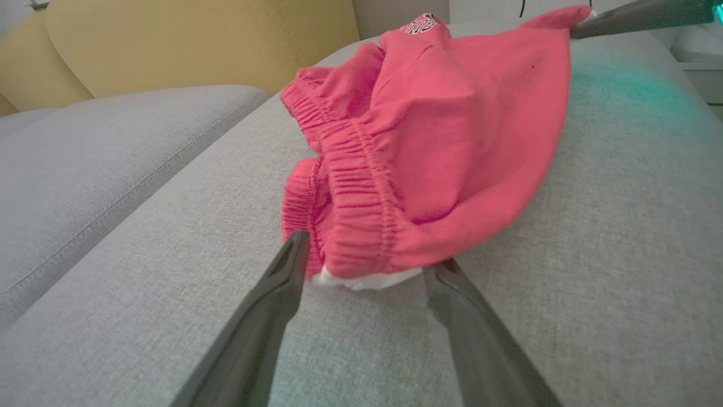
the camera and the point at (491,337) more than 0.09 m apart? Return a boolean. False
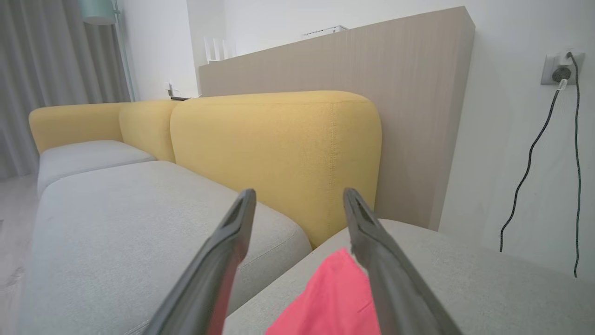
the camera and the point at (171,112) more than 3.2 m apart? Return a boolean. False
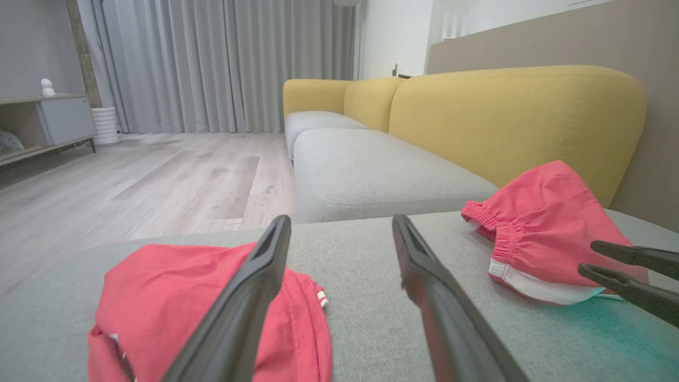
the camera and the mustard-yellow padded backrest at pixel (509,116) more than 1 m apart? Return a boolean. False
